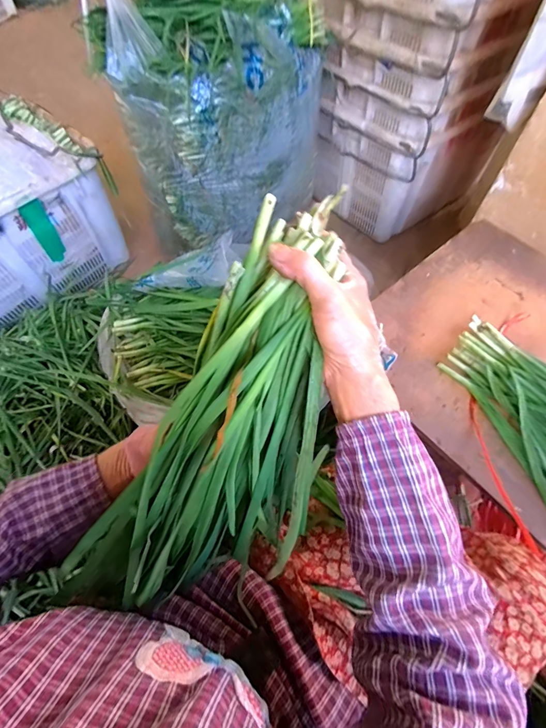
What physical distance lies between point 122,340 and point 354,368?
53.7 centimetres

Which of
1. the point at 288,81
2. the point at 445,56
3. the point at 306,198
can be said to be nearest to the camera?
the point at 445,56

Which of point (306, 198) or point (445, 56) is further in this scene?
point (306, 198)

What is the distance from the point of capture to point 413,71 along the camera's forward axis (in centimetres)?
75.1

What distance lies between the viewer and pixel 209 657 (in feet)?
0.811

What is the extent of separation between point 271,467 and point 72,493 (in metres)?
0.201

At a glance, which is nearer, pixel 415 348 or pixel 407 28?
pixel 415 348

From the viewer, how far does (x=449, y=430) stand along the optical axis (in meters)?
0.478

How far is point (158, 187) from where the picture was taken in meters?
0.887

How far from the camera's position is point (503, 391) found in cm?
48.1

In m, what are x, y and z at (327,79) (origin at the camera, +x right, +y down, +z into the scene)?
(0.150, -0.780, 0.936)

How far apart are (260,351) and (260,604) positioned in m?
0.281

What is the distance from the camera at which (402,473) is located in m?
0.235

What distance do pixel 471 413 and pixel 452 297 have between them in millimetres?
210

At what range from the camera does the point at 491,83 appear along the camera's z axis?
0.836 m

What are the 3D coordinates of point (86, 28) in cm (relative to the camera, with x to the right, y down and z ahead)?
(-38.4, -68.9, 70.1)

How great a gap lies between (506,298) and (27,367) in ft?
3.253

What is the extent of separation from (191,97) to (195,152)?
103 mm

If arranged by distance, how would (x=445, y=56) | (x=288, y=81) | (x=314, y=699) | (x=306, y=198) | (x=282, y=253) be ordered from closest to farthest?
(x=282, y=253) → (x=314, y=699) → (x=445, y=56) → (x=288, y=81) → (x=306, y=198)

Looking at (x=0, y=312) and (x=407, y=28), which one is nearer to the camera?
(x=407, y=28)

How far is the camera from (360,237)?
1.212m

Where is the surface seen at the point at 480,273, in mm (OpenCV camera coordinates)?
(368, -160, 604)

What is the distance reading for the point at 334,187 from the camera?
3.816 feet
